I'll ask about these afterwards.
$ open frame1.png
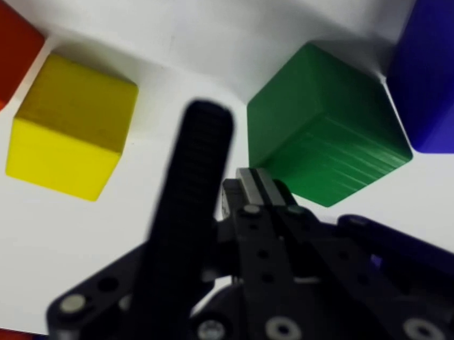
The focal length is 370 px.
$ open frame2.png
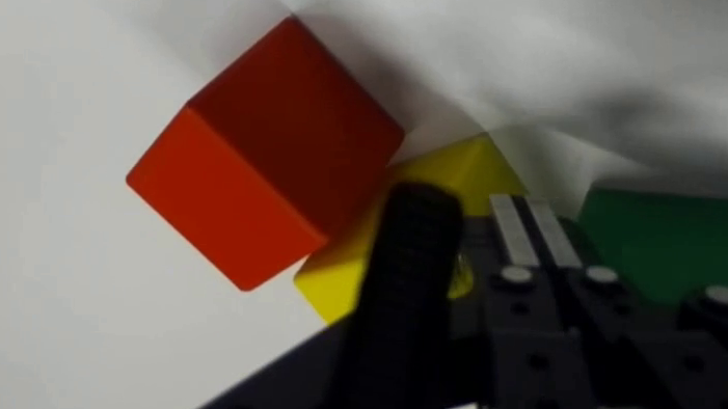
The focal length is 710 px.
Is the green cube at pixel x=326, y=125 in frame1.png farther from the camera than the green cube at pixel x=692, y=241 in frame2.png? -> No
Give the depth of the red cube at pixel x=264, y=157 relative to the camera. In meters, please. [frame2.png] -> 0.183 metres
